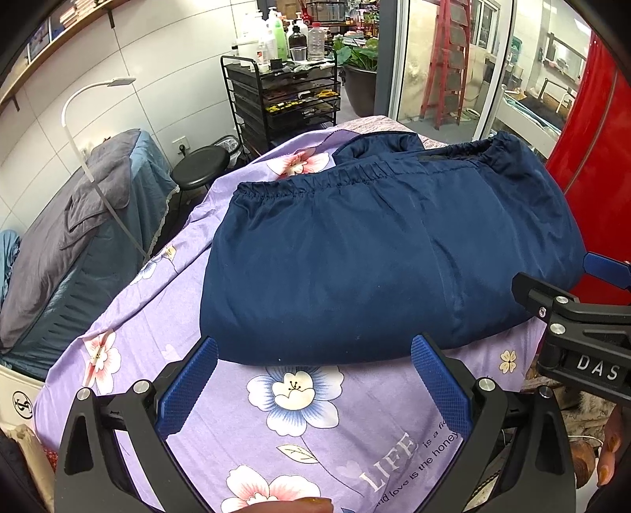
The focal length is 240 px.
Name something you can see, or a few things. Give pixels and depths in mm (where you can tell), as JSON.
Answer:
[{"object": "round black stool", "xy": [201, 164], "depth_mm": 1033}, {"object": "black wire drawer cart", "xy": [284, 95]}]

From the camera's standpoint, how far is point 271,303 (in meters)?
0.26

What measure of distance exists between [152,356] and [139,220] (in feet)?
2.17

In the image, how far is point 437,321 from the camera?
225 mm

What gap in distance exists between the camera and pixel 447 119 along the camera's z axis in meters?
1.94

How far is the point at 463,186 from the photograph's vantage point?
28.5cm

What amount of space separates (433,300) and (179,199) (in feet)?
5.86

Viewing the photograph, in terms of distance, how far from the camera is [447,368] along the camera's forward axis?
0.258 feet

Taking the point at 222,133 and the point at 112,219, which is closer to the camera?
the point at 112,219

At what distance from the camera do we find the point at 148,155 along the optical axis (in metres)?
0.74

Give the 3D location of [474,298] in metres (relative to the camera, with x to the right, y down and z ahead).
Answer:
(0.173, 0.035, 0.222)

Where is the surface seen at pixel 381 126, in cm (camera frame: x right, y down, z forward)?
(16.6, -35.1, 52.3)

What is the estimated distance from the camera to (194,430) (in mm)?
296

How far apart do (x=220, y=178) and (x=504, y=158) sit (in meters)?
0.57

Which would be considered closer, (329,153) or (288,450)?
(288,450)

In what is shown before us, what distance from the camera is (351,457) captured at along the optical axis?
0.881ft

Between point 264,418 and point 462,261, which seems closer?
point 462,261

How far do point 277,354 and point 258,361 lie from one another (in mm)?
37
